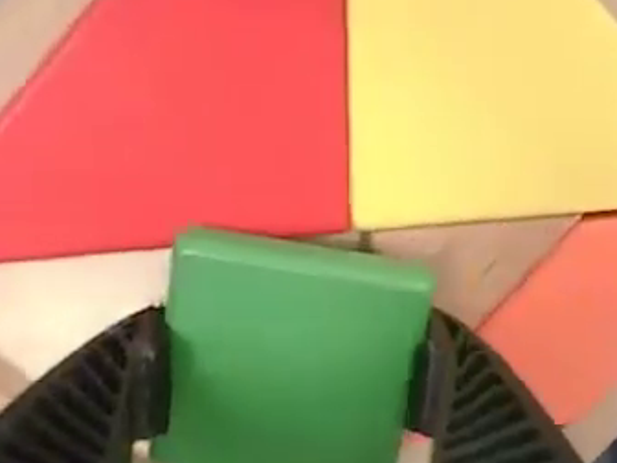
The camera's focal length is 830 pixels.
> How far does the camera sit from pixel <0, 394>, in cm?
12.5
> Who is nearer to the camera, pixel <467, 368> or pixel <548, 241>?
pixel <467, 368>
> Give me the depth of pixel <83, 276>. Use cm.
12.7
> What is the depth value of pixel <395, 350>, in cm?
11.8
